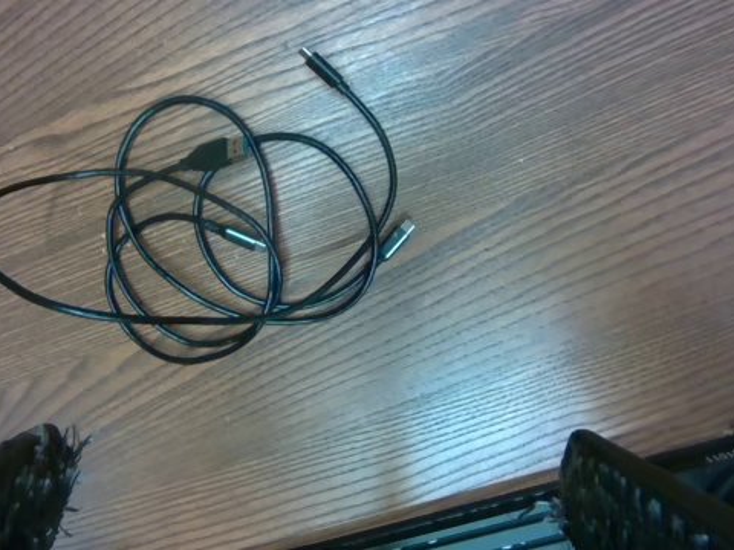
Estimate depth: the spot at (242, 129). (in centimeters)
31.5

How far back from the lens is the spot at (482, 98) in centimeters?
31.1

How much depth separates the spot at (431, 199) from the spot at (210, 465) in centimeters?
5.3

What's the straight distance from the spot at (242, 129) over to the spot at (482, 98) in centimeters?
15.2

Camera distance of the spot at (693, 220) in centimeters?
32.5

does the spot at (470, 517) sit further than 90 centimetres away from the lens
no

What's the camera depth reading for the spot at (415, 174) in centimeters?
32.3

